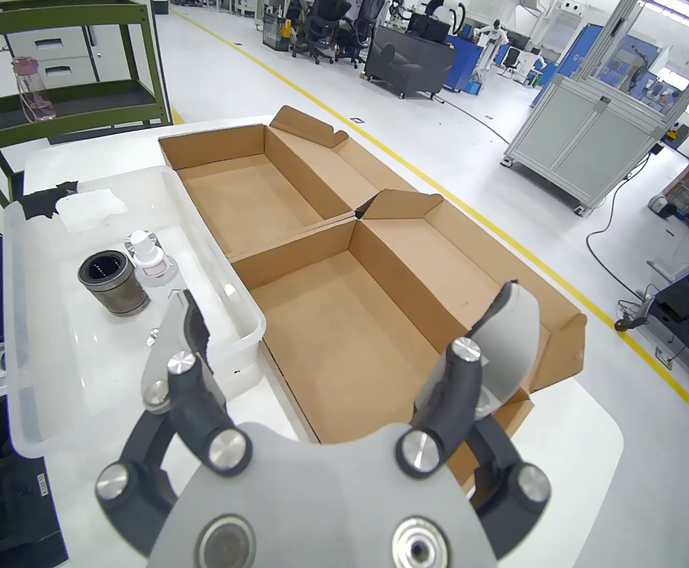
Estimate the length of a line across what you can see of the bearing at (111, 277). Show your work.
Real span ≈ 8.2 cm
Endpoints: (91, 256), (142, 309)
Apparent span = √((142 - 91)² + (309 - 256)²) = 74 px
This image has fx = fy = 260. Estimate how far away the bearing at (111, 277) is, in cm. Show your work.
Depth = focal length × real span / apparent span = 260 × 8.2 / 74 = 28.8 cm
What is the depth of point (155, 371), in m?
0.085
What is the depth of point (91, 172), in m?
0.458
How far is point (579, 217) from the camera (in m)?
2.057
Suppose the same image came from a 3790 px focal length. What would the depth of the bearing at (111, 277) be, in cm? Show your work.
Depth = focal length × real span / apparent span = 3790 × 8.2 / 74 = 420.0 cm
